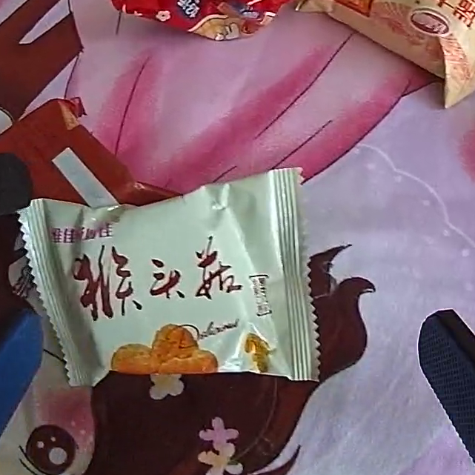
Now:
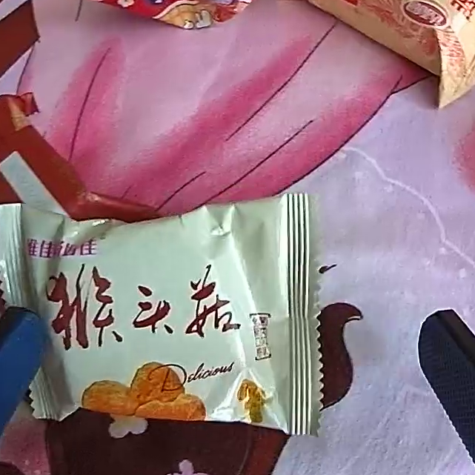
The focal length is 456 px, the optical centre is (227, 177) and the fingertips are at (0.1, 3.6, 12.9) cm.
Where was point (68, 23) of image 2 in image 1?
[109, 35]
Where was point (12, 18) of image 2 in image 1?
[56, 31]
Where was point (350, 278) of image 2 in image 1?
[363, 256]
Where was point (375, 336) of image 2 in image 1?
[386, 306]
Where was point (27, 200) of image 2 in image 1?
[78, 190]
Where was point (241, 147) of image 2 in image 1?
[268, 144]
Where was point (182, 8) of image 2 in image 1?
[213, 22]
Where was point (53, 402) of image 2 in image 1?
[85, 369]
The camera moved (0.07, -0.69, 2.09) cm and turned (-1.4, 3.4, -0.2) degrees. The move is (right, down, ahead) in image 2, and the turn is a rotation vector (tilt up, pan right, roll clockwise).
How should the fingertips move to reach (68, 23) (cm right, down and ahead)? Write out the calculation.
Same point in image 1: (109, 35)
Lens distortion: too large to triangulate
Depth ≈ 20.1 cm
Right of the camera ≈ -7.6 cm
Down from the camera ≈ -7.4 cm
From the fingertips = (right, down, depth) − fingertips = (-7.6, -7.4, 20.1) − (0.1, 3.6, 12.9) = (-7.7, -11.0, 7.2) cm
Would the fingertips close on that exact spot? no
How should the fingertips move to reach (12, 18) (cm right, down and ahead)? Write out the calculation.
Same point in image 1: (56, 31)
Lens distortion: too large to triangulate
Depth ≈ 20.8 cm
Right of the camera ≈ -11.1 cm
Down from the camera ≈ -8.3 cm
From the fingertips = (right, down, depth) − fingertips = (-11.1, -8.3, 20.8) − (0.1, 3.6, 12.9) = (-11.2, -11.9, 7.9) cm
Would the fingertips close on that exact spot? no
